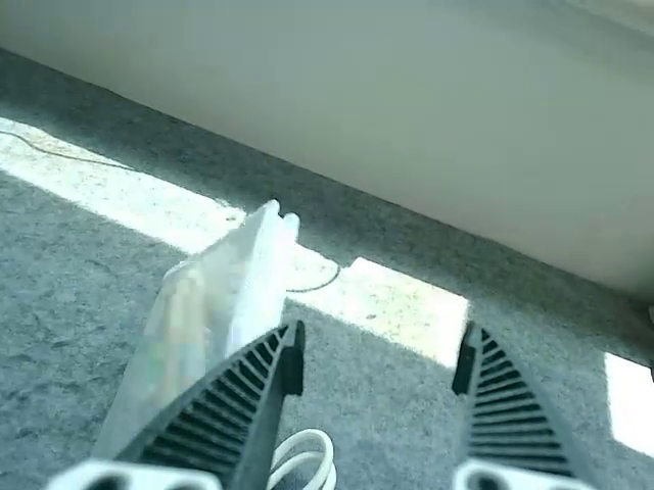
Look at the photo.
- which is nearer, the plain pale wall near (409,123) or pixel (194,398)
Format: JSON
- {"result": "pixel (194,398)"}
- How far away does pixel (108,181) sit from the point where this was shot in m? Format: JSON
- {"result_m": 0.410}
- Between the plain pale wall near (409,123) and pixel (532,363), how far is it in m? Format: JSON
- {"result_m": 0.256}
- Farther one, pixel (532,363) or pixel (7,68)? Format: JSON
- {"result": "pixel (7,68)"}
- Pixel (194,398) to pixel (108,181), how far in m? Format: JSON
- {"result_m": 0.376}
